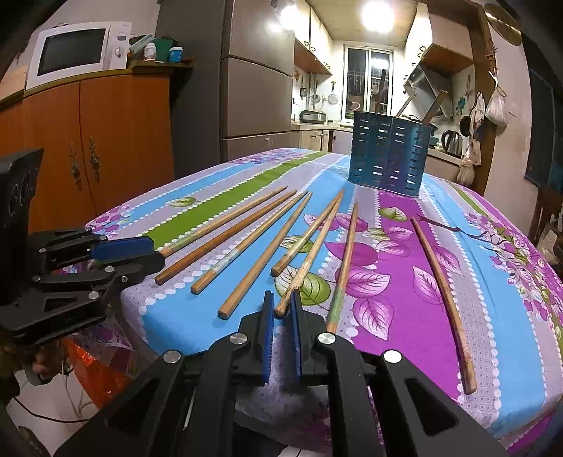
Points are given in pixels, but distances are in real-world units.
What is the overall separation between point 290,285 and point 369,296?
5.7 centimetres

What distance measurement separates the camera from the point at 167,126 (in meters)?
0.730

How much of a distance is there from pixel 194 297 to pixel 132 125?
80.7 centimetres

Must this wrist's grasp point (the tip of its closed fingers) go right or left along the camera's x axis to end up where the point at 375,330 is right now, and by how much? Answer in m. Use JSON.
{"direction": "right", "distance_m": 0.056}

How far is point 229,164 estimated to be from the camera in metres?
0.489

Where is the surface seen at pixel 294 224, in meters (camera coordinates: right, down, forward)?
(0.015, -0.016, 0.228)

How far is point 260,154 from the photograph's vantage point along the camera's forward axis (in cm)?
62.0

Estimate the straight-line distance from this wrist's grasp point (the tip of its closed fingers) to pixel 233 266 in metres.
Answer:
0.053

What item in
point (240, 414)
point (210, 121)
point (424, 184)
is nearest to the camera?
point (240, 414)

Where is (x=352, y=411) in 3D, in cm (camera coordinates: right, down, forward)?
(1.9, 4.4, 4.1)

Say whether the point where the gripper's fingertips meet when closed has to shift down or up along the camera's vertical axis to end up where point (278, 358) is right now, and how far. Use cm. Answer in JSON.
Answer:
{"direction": "down", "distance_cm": 2.4}

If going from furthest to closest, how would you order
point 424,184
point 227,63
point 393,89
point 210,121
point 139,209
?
point 393,89 → point 210,121 → point 227,63 → point 424,184 → point 139,209

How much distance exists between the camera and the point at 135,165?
0.659m

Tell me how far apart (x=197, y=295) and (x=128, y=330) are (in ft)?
0.255

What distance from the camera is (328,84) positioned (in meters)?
2.657

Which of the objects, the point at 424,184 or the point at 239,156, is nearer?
the point at 424,184

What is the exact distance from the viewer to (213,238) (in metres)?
0.201

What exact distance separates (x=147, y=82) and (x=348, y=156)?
0.822 meters

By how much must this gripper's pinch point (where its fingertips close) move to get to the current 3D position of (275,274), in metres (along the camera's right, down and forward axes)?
(-0.005, -0.011, 0.027)

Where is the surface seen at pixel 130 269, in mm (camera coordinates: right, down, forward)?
(-108, 22, 127)

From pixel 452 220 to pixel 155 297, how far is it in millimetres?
389

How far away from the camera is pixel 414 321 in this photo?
0.116m

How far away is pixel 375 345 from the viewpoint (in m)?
0.104

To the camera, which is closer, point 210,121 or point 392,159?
point 392,159

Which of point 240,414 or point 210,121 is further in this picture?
point 210,121

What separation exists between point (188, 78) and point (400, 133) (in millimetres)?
896

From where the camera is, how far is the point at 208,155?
0.838 m
